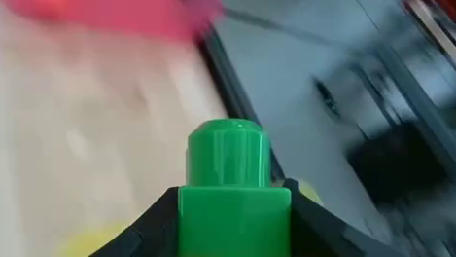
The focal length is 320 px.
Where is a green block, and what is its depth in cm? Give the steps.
Location: (233, 217)
Edges: (234, 187), (234, 256)
Apparent span = 256 - 187 = 69 px
True span: about 1.9 cm
Distance = focal length * true span / apparent span = 320 * 1.9 / 69 = 8.8 cm
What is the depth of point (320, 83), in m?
2.665
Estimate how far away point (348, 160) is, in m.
2.299
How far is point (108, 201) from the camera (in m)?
0.261
